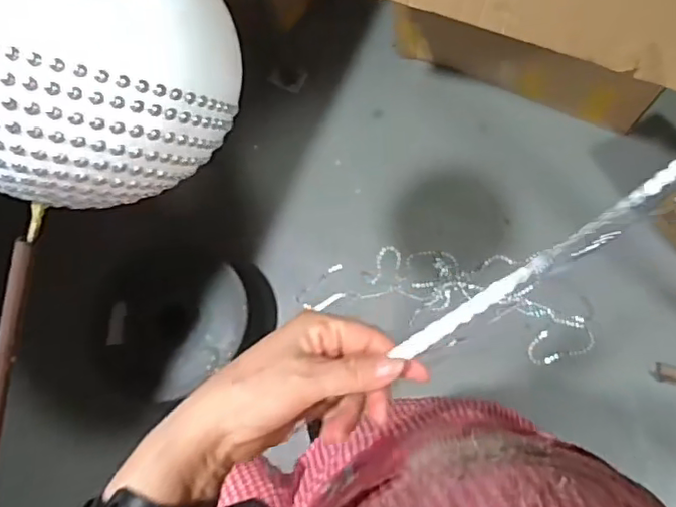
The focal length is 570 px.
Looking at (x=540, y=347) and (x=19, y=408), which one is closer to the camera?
(x=19, y=408)

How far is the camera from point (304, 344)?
1.140ft

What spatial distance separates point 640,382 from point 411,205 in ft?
2.205

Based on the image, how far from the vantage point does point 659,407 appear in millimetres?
1256

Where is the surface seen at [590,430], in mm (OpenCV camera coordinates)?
(637, 439, 1421)

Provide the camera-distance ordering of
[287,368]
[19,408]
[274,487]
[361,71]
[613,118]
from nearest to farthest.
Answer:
[287,368], [274,487], [19,408], [613,118], [361,71]

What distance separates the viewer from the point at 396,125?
1407mm

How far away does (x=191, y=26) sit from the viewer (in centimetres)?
36.5

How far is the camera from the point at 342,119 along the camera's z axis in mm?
1452

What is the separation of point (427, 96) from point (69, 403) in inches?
38.79

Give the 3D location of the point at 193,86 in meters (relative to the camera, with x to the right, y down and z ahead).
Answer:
(-0.090, -0.109, 0.375)

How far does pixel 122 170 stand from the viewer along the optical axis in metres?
0.384

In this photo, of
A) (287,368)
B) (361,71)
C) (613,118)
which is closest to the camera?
(287,368)

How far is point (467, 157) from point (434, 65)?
11.26 inches

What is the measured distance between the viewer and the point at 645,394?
1.274m

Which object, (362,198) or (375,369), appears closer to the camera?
(375,369)

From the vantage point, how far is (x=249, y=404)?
1.082ft

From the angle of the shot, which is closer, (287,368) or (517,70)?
(287,368)

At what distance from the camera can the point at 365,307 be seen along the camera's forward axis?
1.325 metres

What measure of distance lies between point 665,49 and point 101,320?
1099 mm

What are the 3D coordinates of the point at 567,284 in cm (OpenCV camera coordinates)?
(55.4, 7.5, 132.4)

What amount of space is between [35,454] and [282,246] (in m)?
0.567

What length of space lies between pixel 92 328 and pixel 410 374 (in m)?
0.979
